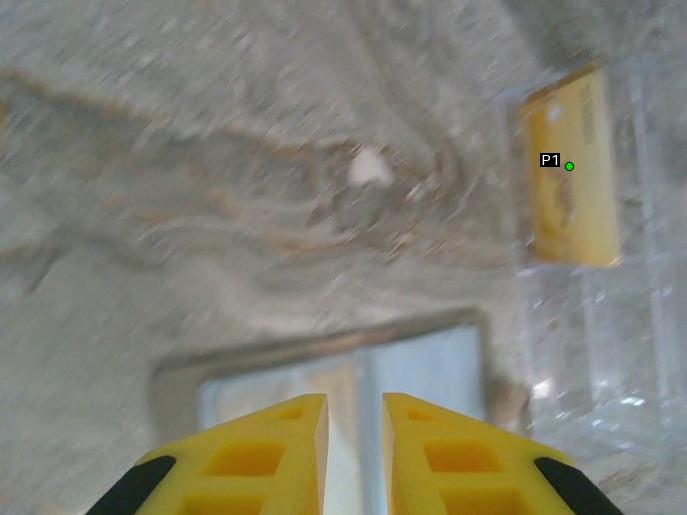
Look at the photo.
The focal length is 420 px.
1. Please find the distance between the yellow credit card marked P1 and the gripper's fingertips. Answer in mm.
171 millimetres
